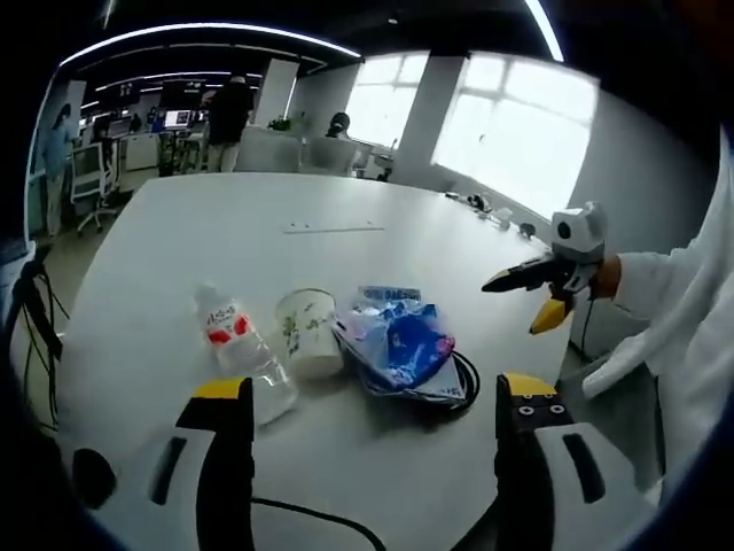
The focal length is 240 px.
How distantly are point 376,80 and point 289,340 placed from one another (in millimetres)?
4550

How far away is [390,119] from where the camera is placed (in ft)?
10.503

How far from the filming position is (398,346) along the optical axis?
24.4 centimetres

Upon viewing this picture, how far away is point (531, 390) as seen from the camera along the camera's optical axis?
0.253 ft

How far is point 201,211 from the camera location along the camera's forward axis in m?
0.473

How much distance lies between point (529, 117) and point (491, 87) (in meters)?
0.632

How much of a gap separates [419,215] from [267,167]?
3.793ft

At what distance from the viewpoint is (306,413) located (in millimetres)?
199

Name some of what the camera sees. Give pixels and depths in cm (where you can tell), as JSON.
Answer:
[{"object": "blue packet", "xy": [401, 341], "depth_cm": 25.0}, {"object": "paper cup", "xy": [310, 332], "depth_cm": 22.4}, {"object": "white table", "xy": [344, 218], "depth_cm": 65.7}, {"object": "clear water bottle", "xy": [243, 354]}]

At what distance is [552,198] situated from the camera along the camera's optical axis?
6.049ft

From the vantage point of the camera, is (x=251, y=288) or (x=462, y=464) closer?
(x=462, y=464)

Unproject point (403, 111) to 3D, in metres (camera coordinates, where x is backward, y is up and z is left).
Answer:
(-3.004, 2.406, -0.420)

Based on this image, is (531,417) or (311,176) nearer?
(531,417)

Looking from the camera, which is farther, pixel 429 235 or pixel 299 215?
pixel 429 235

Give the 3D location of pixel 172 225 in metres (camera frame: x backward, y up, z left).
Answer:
(-0.387, 0.106, 0.447)

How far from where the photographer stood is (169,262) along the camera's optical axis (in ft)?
0.981

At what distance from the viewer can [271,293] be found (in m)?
0.328

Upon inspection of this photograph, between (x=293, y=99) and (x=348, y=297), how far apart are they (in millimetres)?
6899
